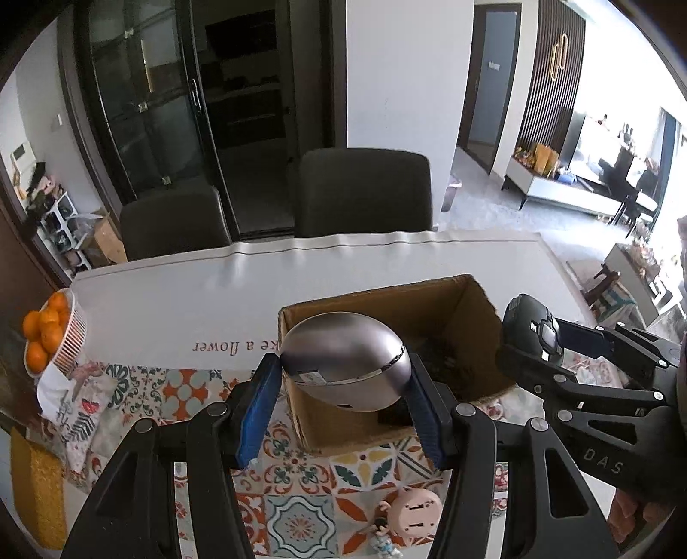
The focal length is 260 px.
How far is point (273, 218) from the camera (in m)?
1.79
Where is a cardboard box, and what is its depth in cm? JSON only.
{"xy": [451, 309], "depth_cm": 33.3}
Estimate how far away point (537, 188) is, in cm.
176.0
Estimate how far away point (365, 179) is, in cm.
65.8
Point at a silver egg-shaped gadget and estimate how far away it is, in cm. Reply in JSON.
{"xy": [347, 360], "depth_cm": 8.9}
